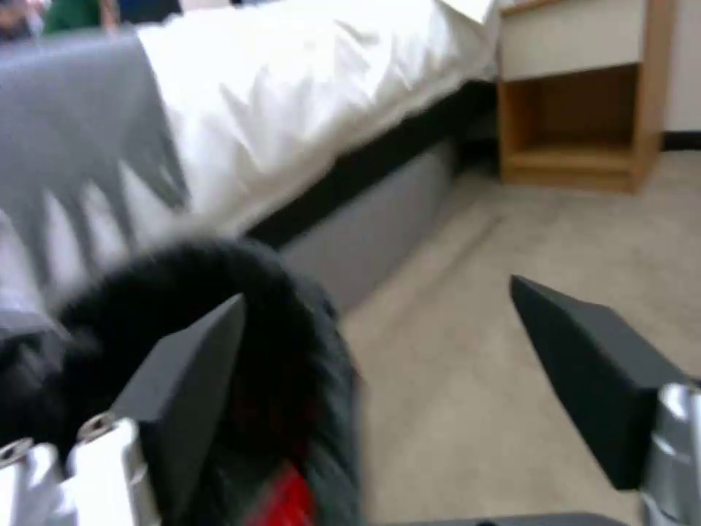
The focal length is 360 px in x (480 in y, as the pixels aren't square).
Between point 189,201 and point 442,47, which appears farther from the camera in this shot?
point 442,47

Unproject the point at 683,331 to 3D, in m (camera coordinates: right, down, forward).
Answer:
(0.584, 0.094, 0.625)

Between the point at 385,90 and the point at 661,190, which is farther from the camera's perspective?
the point at 661,190

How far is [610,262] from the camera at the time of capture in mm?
820

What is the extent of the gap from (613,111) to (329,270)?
1.106 meters

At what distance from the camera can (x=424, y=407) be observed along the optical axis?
635 mm

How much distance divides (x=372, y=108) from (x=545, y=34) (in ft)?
2.025

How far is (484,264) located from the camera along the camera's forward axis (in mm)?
932

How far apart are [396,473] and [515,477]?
170 millimetres

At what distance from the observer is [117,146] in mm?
515

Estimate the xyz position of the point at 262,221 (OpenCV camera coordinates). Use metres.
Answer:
(-0.178, -0.058, 0.730)

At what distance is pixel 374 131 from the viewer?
870mm

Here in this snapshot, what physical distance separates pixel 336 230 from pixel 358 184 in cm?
12.3

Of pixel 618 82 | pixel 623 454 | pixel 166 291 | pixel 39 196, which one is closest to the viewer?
pixel 623 454

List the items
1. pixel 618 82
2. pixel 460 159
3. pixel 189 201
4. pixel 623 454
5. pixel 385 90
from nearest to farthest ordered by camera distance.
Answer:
pixel 623 454 < pixel 189 201 < pixel 385 90 < pixel 618 82 < pixel 460 159

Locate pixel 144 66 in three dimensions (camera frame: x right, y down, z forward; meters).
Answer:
(-0.310, -0.219, 0.537)

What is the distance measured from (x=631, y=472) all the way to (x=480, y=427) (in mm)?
541

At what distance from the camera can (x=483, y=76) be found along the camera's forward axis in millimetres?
1178

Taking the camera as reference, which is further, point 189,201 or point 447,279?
point 447,279

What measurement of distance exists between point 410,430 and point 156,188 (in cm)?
50.0

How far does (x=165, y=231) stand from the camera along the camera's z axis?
55.9cm

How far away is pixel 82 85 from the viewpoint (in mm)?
492

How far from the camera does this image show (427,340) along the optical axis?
0.766 meters
